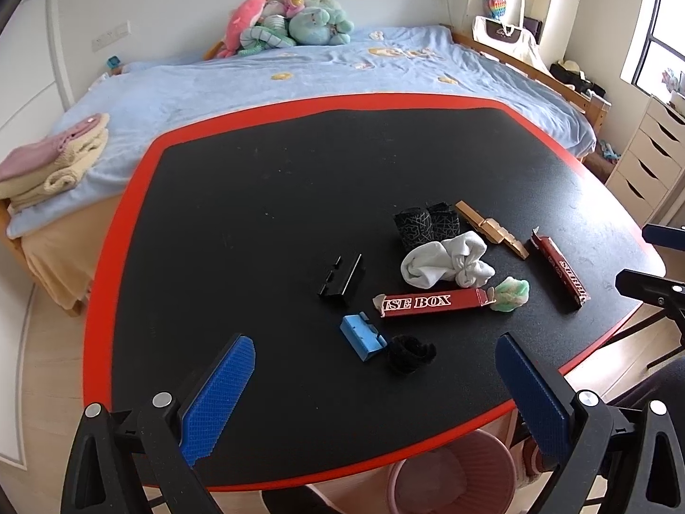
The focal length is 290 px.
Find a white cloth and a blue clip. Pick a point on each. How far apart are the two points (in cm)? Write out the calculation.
White cloth: pixel (448, 259), depth: about 21.6 cm
Blue clip: pixel (362, 334), depth: about 19.2 cm
Gap in the image plane: about 8.2 cm
Depth gap = 21.6 - 19.2 = 2.4 cm
Straight-line distance = sqrt(gap in the image plane^2 + depth gap^2) = sqrt(8.2^2 + 2.4^2) = 8.5 cm
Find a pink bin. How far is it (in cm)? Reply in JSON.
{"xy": [446, 494], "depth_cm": 44.3}
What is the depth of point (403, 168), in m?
0.338
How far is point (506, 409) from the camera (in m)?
0.174
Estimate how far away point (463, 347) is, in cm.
20.4
